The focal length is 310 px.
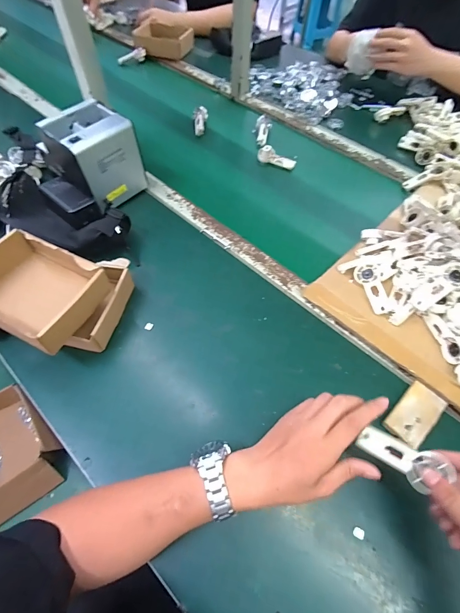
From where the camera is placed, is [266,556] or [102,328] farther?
[102,328]

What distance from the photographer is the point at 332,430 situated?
33.5cm

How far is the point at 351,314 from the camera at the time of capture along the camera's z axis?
0.518m

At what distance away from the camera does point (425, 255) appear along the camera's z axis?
526 mm

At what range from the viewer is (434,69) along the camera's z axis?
81.8 centimetres

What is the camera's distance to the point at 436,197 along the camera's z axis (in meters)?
0.674

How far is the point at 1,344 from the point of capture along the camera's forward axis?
19.51 inches

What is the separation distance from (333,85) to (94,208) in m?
0.785

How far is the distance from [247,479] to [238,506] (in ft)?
0.088

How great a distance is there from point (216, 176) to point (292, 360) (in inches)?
20.34

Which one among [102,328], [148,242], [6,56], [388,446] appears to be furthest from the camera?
[6,56]

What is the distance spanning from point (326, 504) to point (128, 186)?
2.121 ft

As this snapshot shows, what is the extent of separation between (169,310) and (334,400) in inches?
11.81

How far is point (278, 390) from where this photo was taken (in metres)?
0.487

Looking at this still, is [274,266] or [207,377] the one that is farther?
[274,266]

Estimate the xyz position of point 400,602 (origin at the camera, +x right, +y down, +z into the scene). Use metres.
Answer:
(0.187, 0.324, 0.344)

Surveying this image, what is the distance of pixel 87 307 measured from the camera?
45.7cm

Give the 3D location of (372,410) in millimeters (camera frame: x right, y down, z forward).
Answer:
(152, 111, 335)

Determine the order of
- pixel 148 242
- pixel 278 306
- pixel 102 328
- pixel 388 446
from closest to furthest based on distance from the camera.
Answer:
1. pixel 388 446
2. pixel 102 328
3. pixel 278 306
4. pixel 148 242

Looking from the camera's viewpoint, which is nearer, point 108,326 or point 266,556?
point 266,556

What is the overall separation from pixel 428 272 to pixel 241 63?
76.0 centimetres

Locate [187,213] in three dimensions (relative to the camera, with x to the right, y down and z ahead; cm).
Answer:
(-8.9, -19.4, 65.8)

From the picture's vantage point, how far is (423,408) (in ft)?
1.437
